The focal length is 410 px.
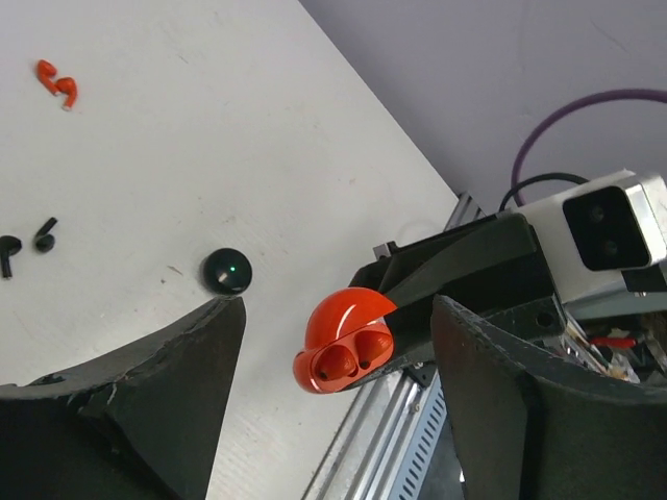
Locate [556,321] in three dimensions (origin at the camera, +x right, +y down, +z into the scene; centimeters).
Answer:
(11.3, 3.4, 20.6)

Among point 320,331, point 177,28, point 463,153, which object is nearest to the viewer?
point 320,331

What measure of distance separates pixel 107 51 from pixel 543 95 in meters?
0.597

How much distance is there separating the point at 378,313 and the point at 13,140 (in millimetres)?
353

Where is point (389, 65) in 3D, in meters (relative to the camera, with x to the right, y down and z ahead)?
(0.096, -0.327, 0.703)

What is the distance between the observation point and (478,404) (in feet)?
0.316

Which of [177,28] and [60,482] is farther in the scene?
[177,28]

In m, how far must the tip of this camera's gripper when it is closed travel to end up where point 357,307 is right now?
0.023

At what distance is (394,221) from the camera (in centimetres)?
61.1

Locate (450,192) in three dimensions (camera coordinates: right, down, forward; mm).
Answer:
(212, -112, 741)

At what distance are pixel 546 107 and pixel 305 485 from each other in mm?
627

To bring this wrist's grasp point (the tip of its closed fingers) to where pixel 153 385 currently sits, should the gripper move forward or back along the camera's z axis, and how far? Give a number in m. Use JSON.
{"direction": "back", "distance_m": 0.068}

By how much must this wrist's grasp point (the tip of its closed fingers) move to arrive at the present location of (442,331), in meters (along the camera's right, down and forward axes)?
(0.035, 0.007, -0.019)

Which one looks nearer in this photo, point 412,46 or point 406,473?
point 406,473

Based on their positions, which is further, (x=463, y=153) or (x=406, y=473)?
(x=463, y=153)

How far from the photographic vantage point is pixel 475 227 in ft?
0.728

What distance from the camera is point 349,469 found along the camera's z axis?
1.382 feet

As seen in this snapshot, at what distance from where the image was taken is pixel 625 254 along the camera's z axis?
0.636 feet

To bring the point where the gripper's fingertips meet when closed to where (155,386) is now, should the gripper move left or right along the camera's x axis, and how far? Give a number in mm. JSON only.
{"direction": "left", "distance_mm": 36}

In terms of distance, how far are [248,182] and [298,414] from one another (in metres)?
0.259

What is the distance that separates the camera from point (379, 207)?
602 millimetres

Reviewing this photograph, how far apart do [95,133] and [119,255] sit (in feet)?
0.407

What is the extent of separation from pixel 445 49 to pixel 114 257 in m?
0.577

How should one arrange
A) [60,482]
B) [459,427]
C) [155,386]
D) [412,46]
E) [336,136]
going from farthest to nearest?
[412,46]
[336,136]
[459,427]
[155,386]
[60,482]

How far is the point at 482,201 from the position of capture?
781mm

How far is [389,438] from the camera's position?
1.529ft

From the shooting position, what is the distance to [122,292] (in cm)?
34.9
